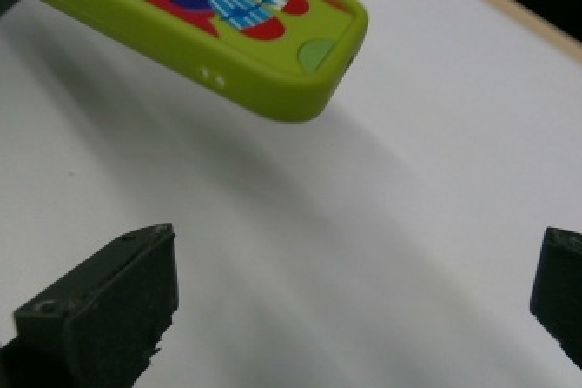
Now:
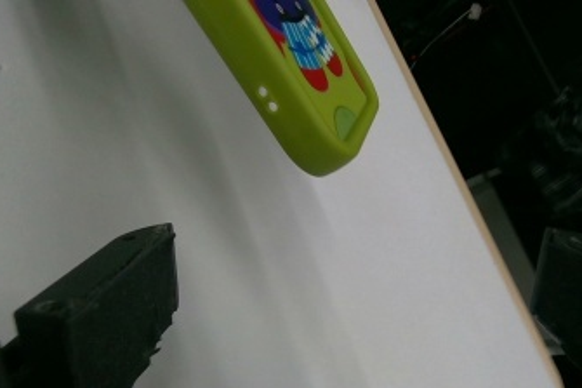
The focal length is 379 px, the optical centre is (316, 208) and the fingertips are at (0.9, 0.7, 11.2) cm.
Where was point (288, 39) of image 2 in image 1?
[220, 11]
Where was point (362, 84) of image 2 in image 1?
[341, 5]
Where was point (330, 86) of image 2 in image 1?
[289, 28]
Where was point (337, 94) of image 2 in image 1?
[301, 31]
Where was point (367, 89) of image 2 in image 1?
[349, 7]
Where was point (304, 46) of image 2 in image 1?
[244, 7]
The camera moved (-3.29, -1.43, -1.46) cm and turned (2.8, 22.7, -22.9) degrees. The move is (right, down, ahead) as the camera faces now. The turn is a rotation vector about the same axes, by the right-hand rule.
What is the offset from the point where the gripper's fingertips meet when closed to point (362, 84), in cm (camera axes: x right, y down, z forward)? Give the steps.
In image 1: (341, 5)
Lens distortion: small
Corrected for the turn = (341, 5) rotated by (-2.8, -22.7, 22.9) degrees = (267, 21)
Disparity in x = 267 - 362 = -95 px
Pixels from centre = 267 - 316 = -49 px
Depth = (focal length × move right - pixels from centre × move ahead) / disparity = (379 × (-3.29) - (-49) × (-1.46)) / (-95) = (-1246.91 - 71.54) / (-95) = -1318.45 / (-95) = 13.9 cm
Right of the camera = (x - centre x) × depth / focal length = (362 - 316) × 13.9 / 379 = 1.7 cm
Down from the camera = (y - centre y) × depth / focal length = (84 - 208) × 13.9 / 379 = -4.5 cm
Offset = (right, down, depth) - fingertips = (1.7, -4.5, 13.9) - (0.9, 0.7, 11.2) = (0.8, -5.2, 2.7) cm
Would closing now pinch that exact spot? no
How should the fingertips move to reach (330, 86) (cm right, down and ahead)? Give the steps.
In image 1: (289, 28)
Lens distortion: small
Corrected for the turn = (289, 28) rotated by (-2.8, -22.7, 22.9) degrees = (209, 11)
Disparity in x = 209 - 330 = -121 px
Pixels from centre = 209 - 316 = -107 px
Depth = (focal length × move right - pixels from centre × move ahead) / disparity = (379 × (-3.29) - (-107) × (-1.46)) / (-121) = (-1246.91 - 156.22) / (-121) = -1403.13 / (-121) = 11.6 cm
Right of the camera = (x - centre x) × depth / focal length = (330 - 316) × 11.6 / 379 = 0.4 cm
Down from the camera = (y - centre y) × depth / focal length = (86 - 208) × 11.6 / 379 = -3.7 cm
Offset = (right, down, depth) - fingertips = (0.4, -3.7, 11.6) - (0.9, 0.7, 11.2) = (-0.5, -4.4, 0.4) cm
Would closing now pinch that exact spot? no
